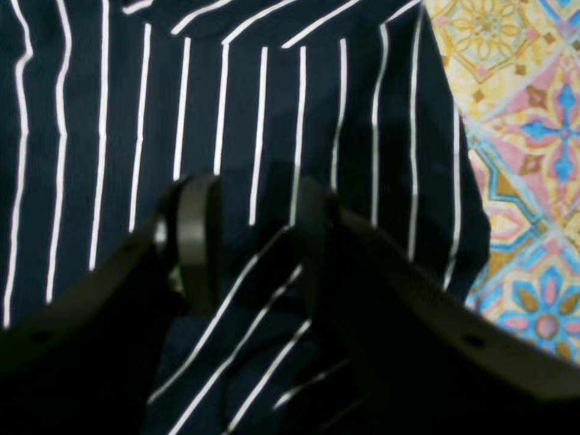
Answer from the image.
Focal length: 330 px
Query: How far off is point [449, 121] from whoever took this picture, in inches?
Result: 9.3 in
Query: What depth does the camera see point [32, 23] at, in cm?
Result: 20.5 cm
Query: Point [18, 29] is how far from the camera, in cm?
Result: 20.4 cm
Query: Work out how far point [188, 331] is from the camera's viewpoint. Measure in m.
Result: 0.209 m
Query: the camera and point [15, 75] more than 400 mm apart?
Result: No
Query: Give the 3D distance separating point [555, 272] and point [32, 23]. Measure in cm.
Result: 39.6 cm
